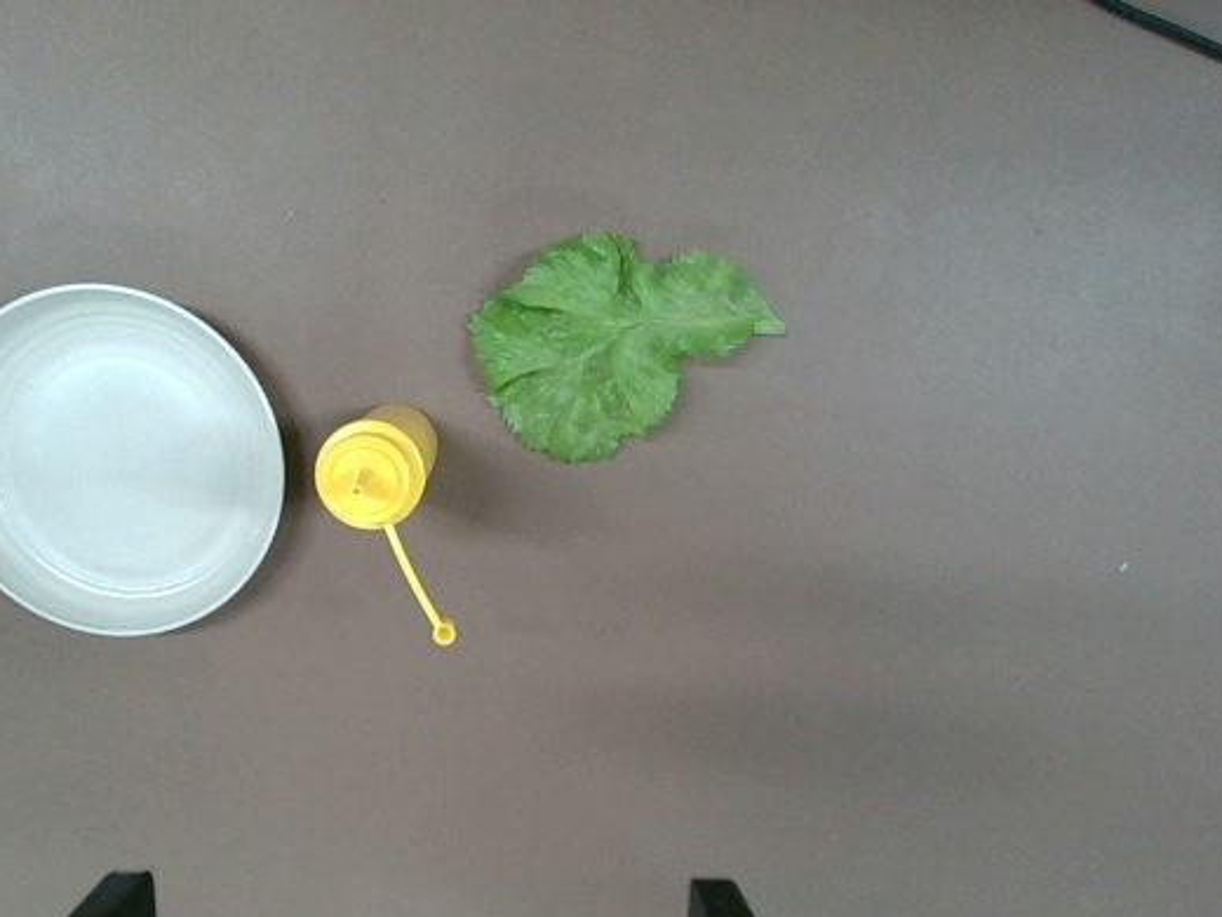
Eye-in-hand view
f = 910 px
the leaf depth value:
0.507 m
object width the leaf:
0.143 m
